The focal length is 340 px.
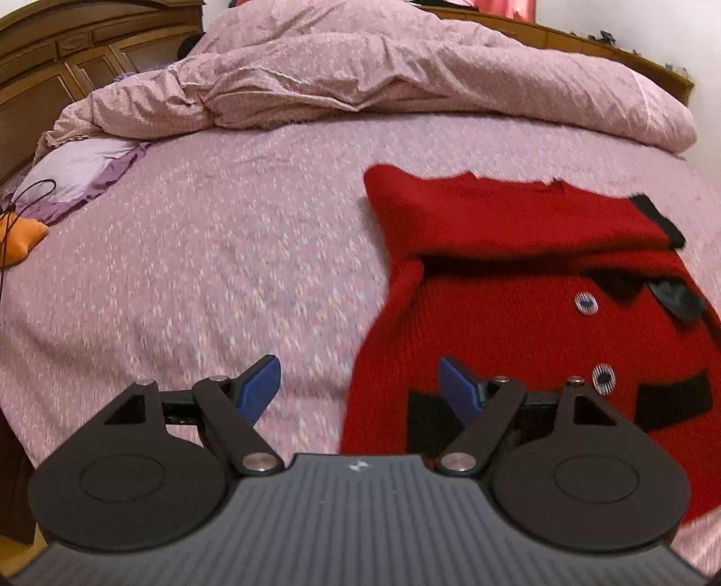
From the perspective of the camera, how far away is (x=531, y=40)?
1710 millimetres

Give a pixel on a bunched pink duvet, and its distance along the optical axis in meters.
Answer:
[383, 77], 0.582 meters

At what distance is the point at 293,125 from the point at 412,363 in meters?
0.57

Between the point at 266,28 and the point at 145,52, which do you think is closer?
the point at 266,28

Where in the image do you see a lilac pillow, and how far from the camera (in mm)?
(86, 167), 520 mm

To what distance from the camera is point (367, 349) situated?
221 millimetres

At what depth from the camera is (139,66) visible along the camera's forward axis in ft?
3.24

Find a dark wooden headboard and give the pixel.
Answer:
(68, 54)

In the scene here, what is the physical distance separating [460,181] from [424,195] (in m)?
0.12

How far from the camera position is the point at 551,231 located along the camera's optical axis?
29.0cm

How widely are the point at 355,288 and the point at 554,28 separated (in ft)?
9.97

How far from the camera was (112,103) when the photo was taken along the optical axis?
57.8 centimetres

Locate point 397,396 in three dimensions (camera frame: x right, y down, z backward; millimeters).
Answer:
(24, 73, -210)

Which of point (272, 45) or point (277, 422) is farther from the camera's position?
point (272, 45)

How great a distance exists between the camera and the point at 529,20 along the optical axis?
71.69 inches

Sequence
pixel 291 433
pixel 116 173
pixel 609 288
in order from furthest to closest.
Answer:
pixel 116 173 → pixel 609 288 → pixel 291 433

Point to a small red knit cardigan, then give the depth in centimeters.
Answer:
(532, 316), 25.1 centimeters

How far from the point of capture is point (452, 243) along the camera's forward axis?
0.27 meters

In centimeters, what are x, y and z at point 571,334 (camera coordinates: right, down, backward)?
(17.4, 4.2, -23.7)

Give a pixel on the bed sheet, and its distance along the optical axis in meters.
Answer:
(225, 271), 0.313 meters

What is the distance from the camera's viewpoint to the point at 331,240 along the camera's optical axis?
0.34 metres

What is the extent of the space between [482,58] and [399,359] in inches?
26.53
